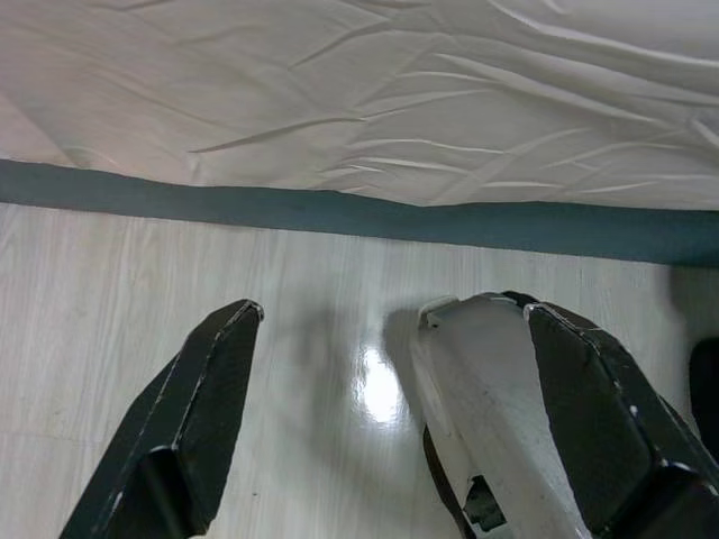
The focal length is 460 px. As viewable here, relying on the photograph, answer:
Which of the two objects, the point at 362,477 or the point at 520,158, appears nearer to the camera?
the point at 520,158

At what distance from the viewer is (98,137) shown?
1.042ft

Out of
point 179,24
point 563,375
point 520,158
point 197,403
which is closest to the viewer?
point 197,403

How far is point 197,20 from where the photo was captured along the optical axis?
213 millimetres

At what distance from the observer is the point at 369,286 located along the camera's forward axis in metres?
0.56

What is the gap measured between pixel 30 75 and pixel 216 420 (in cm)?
28.2

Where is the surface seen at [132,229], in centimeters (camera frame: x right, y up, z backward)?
(-29.1, 4.8, -57.3)

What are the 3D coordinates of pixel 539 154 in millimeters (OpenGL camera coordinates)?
(107, 69, -277)

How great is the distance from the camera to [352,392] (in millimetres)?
539

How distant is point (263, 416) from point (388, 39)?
44.3 cm

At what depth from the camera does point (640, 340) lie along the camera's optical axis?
0.55 meters

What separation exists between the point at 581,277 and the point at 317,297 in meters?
0.33

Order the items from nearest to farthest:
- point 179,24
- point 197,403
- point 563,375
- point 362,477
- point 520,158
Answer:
point 197,403 < point 563,375 < point 179,24 < point 520,158 < point 362,477

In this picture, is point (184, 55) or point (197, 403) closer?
point (197, 403)

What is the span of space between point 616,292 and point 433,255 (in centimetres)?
23.0

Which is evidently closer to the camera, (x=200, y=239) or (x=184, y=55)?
(x=184, y=55)

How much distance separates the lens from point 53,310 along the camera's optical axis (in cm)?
55.1

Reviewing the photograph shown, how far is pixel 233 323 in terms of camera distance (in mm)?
92

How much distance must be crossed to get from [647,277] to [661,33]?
45.0 centimetres

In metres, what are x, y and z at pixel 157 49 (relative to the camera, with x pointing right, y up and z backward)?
(-0.105, 0.111, -0.232)

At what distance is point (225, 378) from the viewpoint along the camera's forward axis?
0.281 ft

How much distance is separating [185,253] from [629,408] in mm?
558

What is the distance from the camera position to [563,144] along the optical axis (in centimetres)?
26.5
